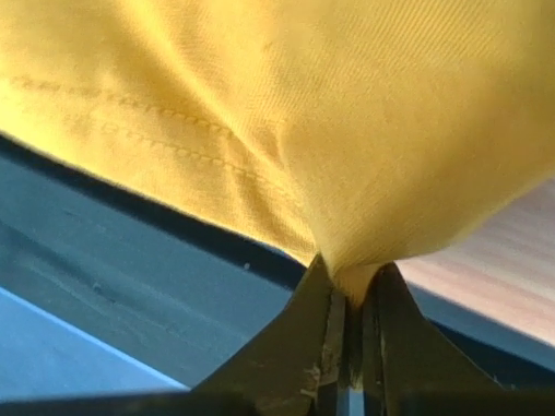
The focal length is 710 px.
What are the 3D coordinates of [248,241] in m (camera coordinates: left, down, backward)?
(0.007, 0.009, -0.202)

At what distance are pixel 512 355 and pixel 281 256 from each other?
0.068 m

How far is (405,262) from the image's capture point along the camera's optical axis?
160mm

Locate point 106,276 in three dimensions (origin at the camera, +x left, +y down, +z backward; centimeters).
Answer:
(6.0, 2.5, -26.4)

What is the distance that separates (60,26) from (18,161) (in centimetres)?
10.9

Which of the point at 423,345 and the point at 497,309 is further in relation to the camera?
the point at 497,309

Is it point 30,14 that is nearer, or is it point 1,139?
point 30,14

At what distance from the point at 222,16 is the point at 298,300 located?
0.049 m

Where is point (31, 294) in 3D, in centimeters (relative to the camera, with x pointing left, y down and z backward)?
(10.7, 3.8, -32.7)

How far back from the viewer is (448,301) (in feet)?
0.540

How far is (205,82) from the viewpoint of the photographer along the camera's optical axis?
0.132m

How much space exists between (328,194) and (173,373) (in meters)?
0.201

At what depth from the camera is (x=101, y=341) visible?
329 mm

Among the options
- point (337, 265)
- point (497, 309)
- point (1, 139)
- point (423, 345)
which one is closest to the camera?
point (423, 345)

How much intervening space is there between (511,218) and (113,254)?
15.4cm

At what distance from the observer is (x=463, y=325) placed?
17.0cm

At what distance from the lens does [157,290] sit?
249 millimetres

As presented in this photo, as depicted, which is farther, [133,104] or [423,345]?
[133,104]

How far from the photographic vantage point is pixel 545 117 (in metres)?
0.101

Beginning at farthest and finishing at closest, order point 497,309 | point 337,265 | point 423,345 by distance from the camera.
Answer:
point 497,309
point 337,265
point 423,345

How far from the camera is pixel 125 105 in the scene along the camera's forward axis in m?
0.144

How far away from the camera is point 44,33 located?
0.459 feet

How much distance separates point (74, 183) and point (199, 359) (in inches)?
3.41
